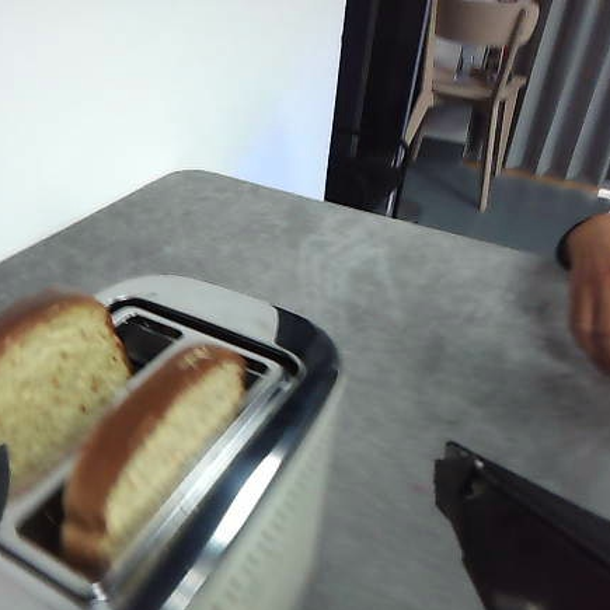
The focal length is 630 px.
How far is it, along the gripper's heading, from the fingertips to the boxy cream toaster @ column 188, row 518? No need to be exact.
9 centimetres
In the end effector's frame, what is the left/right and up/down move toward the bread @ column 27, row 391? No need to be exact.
left by 9 centimetres and down by 5 centimetres
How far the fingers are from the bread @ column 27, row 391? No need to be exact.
17 centimetres
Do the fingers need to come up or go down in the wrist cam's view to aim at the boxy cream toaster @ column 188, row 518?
down
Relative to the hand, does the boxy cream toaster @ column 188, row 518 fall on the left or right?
left
